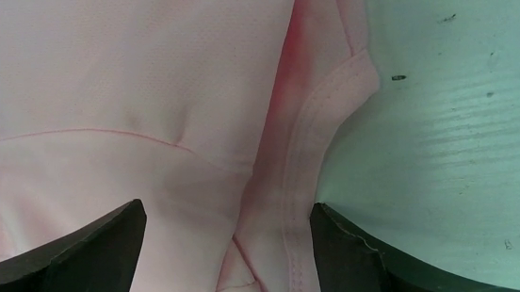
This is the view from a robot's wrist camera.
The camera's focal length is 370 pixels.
1. Are the gripper fingertips closer than 100 millimetres to the pink cloth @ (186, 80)?
(1) No
(2) Yes
(2)
